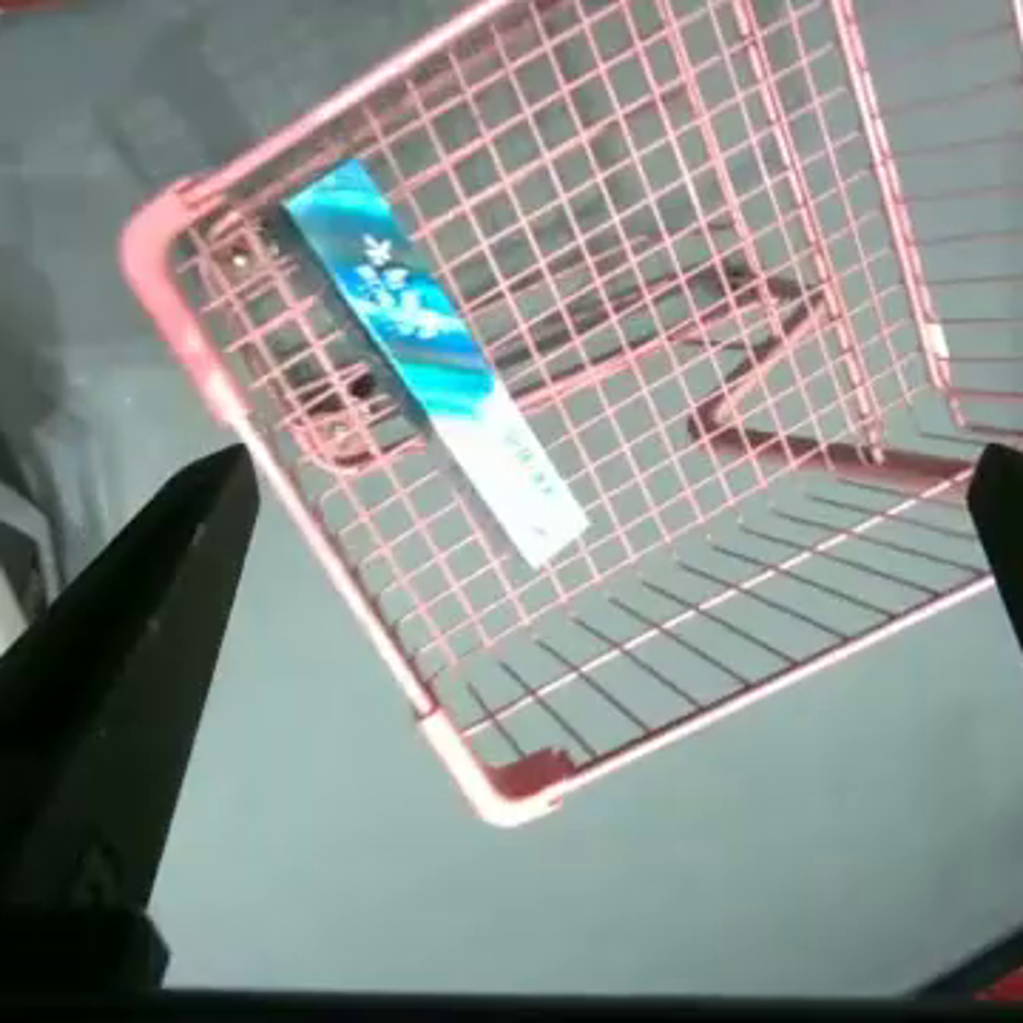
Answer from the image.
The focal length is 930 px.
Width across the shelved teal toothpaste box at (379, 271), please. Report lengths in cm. ~4.3 centimeters
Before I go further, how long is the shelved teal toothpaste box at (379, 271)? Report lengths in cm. ~21.3 centimeters
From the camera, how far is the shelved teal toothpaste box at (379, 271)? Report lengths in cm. ~42.0 centimeters
